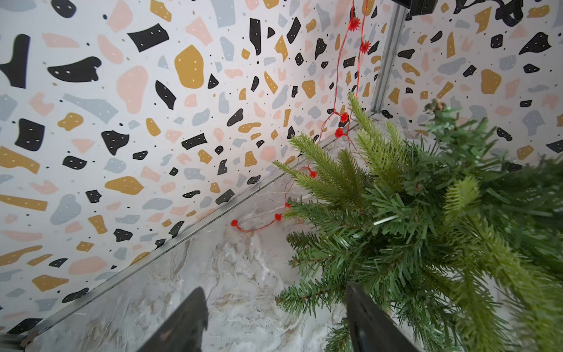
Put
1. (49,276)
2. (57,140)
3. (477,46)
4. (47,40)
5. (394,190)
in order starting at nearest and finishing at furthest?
(394,190)
(47,40)
(57,140)
(49,276)
(477,46)

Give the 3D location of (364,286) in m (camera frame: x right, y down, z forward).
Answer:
(0.076, 0.095, 0.183)

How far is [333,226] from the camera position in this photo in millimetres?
212

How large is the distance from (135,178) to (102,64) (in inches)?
7.51

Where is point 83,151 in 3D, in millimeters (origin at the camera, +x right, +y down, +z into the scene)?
(-326, -38, 325)

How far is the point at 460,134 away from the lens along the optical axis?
0.106 metres

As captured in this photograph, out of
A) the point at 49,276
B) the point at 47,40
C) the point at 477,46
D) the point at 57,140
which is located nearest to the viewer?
the point at 47,40

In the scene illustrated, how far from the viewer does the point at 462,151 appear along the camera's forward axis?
108mm

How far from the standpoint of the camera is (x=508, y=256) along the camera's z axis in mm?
121

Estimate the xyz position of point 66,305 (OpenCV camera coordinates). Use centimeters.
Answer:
(-48.4, 27.1, 43.2)

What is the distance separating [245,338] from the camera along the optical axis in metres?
0.365

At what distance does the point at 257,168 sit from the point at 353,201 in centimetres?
40.3

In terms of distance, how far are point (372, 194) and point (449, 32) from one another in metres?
0.655

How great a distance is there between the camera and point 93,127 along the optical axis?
32.0cm

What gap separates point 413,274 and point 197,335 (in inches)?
7.00

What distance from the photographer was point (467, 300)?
131 millimetres

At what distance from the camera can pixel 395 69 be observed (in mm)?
704

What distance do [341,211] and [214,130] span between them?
346 millimetres

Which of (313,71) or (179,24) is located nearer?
(179,24)

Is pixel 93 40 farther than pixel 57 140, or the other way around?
pixel 57 140

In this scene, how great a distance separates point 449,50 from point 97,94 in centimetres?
81.9

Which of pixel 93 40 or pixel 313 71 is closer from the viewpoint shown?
pixel 93 40

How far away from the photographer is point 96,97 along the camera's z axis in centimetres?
30.6
